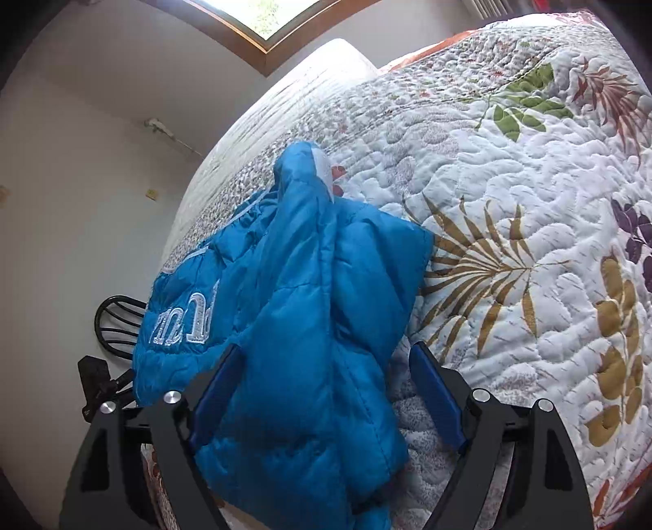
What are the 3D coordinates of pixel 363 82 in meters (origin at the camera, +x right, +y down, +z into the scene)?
(0.056, -0.287, 0.284)

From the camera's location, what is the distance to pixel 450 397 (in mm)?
72

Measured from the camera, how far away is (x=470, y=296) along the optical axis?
4.18 inches

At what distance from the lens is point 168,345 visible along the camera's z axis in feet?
0.746

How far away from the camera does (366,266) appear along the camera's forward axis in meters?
0.113

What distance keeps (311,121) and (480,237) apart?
307mm

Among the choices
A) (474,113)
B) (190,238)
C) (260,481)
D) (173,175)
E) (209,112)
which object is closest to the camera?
(260,481)

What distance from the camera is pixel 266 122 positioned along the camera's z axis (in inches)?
20.56

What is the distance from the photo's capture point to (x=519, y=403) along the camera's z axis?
0.072 m

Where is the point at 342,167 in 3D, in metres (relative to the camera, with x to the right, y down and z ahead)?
(0.016, -0.107, 0.225)

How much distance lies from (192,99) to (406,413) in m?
2.057

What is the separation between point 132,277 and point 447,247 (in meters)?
1.656

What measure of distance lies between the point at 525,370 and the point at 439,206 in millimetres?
105

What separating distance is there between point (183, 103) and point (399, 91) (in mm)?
1881

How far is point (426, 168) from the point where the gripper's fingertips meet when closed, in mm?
138

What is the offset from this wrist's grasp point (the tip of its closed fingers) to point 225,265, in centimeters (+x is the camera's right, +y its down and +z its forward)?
(-8.7, -4.7, 7.3)

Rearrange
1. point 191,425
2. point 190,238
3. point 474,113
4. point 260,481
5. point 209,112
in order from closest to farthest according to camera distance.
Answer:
point 191,425, point 260,481, point 474,113, point 190,238, point 209,112

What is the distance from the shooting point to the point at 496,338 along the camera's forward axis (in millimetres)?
90

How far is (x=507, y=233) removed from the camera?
10.4 cm

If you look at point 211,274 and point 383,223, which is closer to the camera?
point 383,223

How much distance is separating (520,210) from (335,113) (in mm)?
258

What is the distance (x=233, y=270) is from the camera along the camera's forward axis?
0.178 metres

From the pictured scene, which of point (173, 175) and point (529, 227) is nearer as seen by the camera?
point (529, 227)

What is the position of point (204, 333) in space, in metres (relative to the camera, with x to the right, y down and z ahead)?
(-0.102, 0.047, 0.190)

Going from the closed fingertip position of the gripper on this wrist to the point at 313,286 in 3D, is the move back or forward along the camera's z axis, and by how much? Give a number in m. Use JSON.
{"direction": "back", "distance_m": 0.024}

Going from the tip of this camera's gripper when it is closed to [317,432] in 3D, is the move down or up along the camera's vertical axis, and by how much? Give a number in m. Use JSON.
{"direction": "down", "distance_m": 0.024}

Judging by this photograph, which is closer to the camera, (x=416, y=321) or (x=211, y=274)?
(x=416, y=321)
